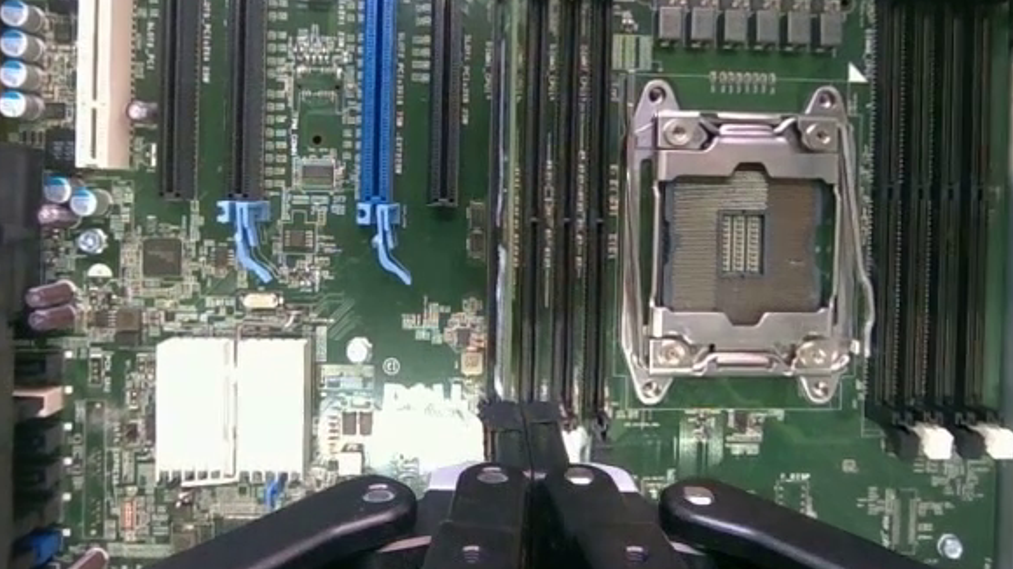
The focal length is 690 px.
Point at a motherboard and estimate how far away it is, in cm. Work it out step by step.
Position in the image: (437, 100)
Opposite edges: (47, 177), (1002, 182)
Apparent size = sqrt((1002 - 47)^2 + (182 - 177)^2) = 955 px
Physical size: about 30.6 cm
Distance = focal length * physical size / apparent size = 690 * 30.6 / 955 = 22.1 cm
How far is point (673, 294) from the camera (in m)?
0.218
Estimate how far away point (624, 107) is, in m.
0.219
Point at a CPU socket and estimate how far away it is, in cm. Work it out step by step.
Position in the image: (744, 266)
Opposite edges: (747, 114), (747, 376)
Apparent size = 376 - 114 = 262 px
Physical size: about 8.4 cm
Distance = focal length * physical size / apparent size = 690 * 8.4 / 262 = 22.1 cm
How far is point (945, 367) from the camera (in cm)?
22.3
